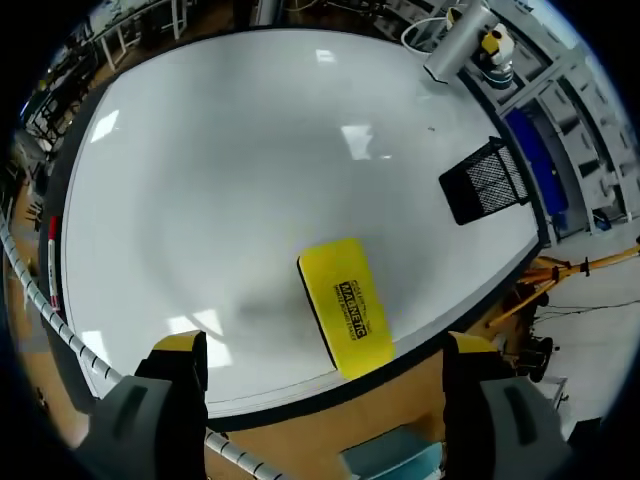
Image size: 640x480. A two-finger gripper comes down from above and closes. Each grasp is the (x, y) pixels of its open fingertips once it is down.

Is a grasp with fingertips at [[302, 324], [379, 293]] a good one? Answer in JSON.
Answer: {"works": true}

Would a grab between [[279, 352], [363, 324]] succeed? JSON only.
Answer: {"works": false, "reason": "finger_hits_object"}

